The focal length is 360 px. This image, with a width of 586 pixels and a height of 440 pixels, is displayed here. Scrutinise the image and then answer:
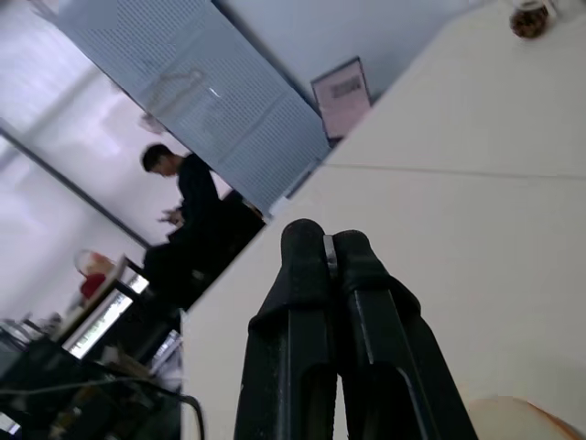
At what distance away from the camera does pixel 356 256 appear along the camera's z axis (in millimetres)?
82

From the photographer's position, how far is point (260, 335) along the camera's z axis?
2.59 inches

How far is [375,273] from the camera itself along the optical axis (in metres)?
0.072

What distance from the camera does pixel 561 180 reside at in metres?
0.260

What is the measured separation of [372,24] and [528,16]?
55.9cm

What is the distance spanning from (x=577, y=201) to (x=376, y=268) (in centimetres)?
24.1

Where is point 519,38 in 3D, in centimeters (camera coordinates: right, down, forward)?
(30.3, -23.9, 46.7)

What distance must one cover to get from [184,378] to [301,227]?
0.472 metres

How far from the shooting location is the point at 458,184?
0.346 meters

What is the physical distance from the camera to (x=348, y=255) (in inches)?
3.26

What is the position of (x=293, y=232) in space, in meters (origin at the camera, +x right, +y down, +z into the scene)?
(0.001, 0.003, 0.097)

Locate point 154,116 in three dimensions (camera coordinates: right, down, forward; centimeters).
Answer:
(-53.3, -40.7, 141.5)

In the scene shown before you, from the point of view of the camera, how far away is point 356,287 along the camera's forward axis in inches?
2.76

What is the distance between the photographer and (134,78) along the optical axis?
1.361 metres

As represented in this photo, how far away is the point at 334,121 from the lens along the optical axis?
1169 mm

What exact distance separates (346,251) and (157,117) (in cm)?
149.1

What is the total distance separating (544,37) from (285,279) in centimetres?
51.6
